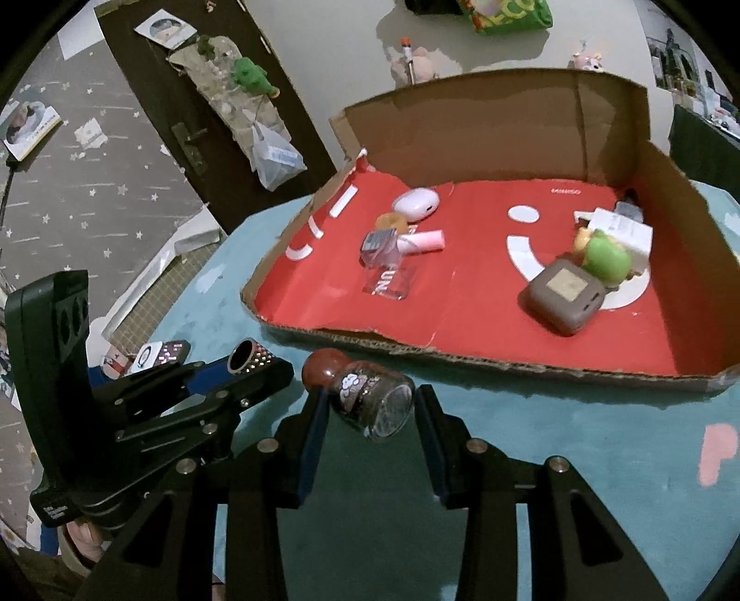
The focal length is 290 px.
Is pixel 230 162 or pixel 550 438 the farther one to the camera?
pixel 230 162

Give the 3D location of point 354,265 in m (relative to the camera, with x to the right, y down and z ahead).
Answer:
(-0.016, -0.054, 0.274)

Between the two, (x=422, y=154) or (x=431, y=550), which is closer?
(x=431, y=550)

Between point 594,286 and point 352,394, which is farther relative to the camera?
point 594,286

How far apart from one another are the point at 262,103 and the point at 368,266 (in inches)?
49.64

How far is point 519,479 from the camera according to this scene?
0.065 meters

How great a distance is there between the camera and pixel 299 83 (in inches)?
42.52

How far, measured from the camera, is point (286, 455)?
0.247ft

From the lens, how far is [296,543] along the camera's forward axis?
133mm

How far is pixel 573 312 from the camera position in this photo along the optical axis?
0.458ft

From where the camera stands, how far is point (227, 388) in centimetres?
13.1

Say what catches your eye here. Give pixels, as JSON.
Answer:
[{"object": "round-stoppered glass bottle", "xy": [370, 402]}]

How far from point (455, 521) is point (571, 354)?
119 millimetres

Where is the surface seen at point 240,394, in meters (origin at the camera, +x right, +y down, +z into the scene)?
(-0.067, 0.038, 0.132)

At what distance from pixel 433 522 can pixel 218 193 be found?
3.928 ft

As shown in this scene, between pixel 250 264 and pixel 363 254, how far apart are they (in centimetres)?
22.7

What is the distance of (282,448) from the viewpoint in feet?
0.249

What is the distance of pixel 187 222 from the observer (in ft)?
2.662
